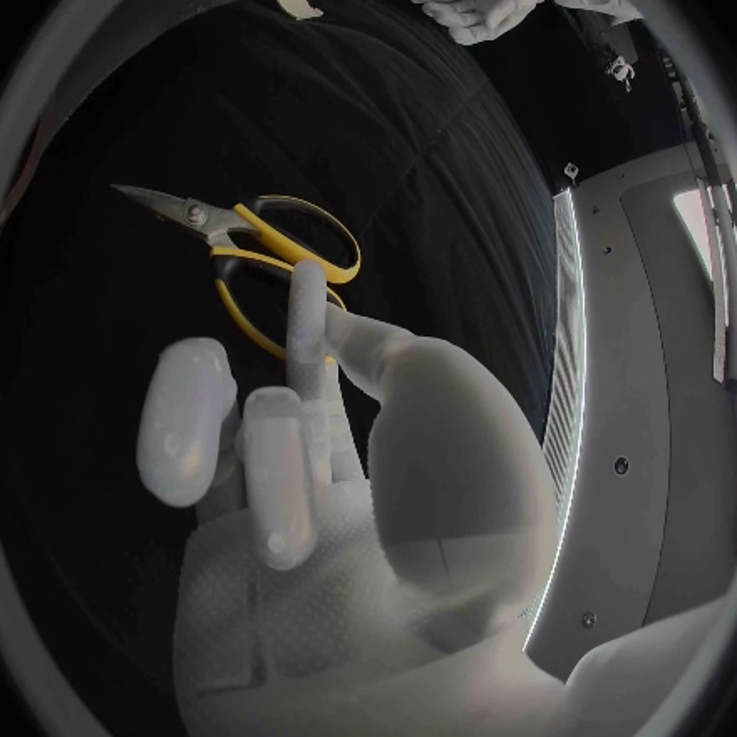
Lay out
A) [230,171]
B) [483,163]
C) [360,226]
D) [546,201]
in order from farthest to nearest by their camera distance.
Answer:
[546,201]
[483,163]
[360,226]
[230,171]

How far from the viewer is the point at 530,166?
1.39m

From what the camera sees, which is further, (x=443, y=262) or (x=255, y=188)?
(x=443, y=262)

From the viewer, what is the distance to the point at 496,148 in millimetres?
1038

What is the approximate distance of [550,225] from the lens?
4.868 feet

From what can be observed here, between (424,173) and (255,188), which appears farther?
(424,173)

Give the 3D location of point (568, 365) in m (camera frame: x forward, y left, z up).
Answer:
(1.112, -1.289, 0.024)

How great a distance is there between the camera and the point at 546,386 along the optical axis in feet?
3.86

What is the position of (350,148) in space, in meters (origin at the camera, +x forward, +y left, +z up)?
(0.537, 0.051, 0.513)

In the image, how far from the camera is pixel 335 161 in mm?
512

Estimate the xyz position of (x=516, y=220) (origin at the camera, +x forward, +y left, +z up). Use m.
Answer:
(1.061, -0.877, 0.713)

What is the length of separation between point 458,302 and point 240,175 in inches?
27.99

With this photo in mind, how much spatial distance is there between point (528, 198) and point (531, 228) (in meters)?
0.24

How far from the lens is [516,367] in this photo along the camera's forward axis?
95.4 centimetres

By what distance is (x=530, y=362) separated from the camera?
1.04 meters

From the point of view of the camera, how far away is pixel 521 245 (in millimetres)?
1066

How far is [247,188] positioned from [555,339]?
1.81 metres

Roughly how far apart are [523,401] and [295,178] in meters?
1.21

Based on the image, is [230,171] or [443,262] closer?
[230,171]

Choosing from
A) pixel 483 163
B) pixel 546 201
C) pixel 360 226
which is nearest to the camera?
pixel 360 226

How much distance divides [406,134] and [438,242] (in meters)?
0.36

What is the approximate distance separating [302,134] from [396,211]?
322mm

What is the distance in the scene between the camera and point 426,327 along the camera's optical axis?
65.5cm
